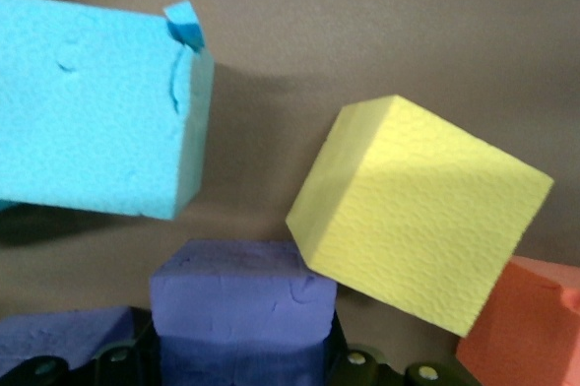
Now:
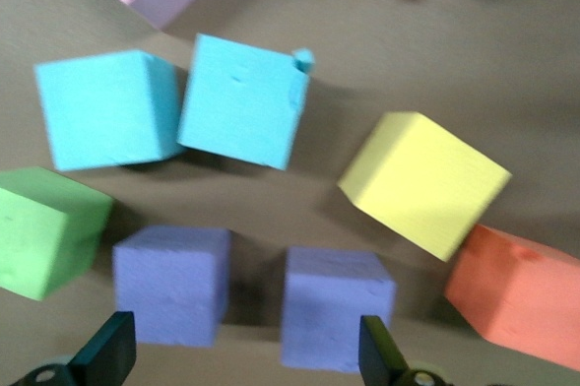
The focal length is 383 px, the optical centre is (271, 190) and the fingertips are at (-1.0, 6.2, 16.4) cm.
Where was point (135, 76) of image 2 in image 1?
out of view
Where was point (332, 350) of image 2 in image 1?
out of view
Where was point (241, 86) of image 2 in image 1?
[76, 79]
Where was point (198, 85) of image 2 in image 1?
out of view
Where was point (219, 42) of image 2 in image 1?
[20, 3]
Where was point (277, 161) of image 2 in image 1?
[163, 208]
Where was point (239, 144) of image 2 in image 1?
[88, 185]
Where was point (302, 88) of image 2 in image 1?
[191, 74]
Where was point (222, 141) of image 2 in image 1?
[54, 183]
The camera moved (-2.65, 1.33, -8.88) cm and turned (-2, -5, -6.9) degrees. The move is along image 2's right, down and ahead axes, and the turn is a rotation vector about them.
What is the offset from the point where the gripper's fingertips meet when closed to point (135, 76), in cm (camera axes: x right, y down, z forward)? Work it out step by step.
Same point in image 1: out of view, so can't triangulate
Depth ≈ 20.4 cm
Right of the camera = (x - centre x) * depth / focal length = (135 - 271) * 20.4 / 383 = -7.2 cm
Down from the camera = (y - centre y) * depth / focal length = (76 - 190) * 20.4 / 383 = -6.1 cm
From the fingertips = (right, down, depth) - fingertips = (-7.2, -6.1, 20.4) - (-1.0, 6.2, 16.4) = (-6.2, -12.3, 4.0) cm
Would the fingertips close on that exact spot? no
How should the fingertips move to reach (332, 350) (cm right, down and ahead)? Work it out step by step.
Same point in image 1: out of view, so can't triangulate
Depth ≈ 22.5 cm
Right of the camera = (x - centre x) * depth / focal length = (332 - 271) * 22.5 / 383 = 3.6 cm
Down from the camera = (y - centre y) * depth / focal length = (350 - 190) * 22.5 / 383 = 9.4 cm
From the fingertips = (right, down, depth) - fingertips = (3.6, 9.4, 22.5) - (-1.0, 6.2, 16.4) = (4.6, 3.2, 6.1) cm
Would the fingertips close on that exact spot? no
